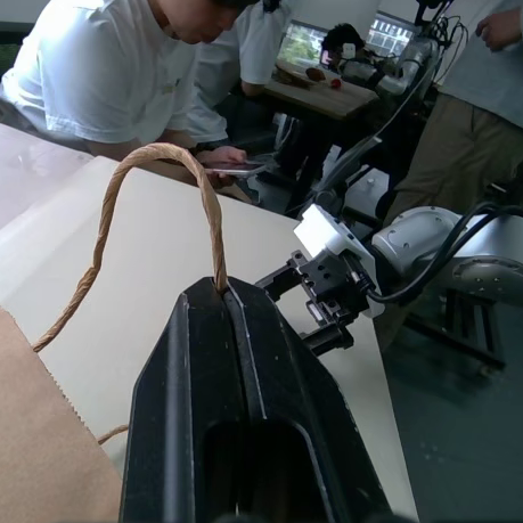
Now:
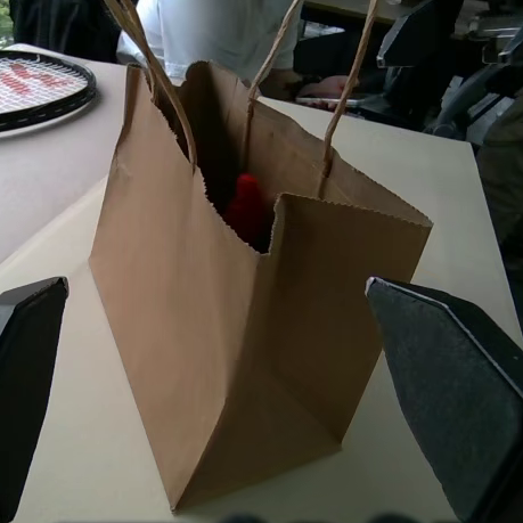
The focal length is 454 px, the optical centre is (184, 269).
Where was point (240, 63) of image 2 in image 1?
[129, 121]
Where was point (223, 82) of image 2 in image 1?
moved
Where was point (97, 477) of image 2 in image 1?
out of view
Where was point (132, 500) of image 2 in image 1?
out of view
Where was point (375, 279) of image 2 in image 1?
on the gripper
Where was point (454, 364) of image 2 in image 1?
on the gripper
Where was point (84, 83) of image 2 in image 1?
out of view
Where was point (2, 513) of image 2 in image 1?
on the gripper
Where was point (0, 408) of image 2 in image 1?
on the gripper
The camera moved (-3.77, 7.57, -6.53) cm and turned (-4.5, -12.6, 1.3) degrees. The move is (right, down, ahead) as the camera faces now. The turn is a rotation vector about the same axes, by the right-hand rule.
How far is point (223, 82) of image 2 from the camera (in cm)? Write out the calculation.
Same point in image 1: it moved, so can't triangulate
Estimated depth ≈ 26.6 cm
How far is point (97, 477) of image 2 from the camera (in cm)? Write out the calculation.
Same point in image 1: out of view, so can't triangulate
Estimated depth ≈ 21.8 cm
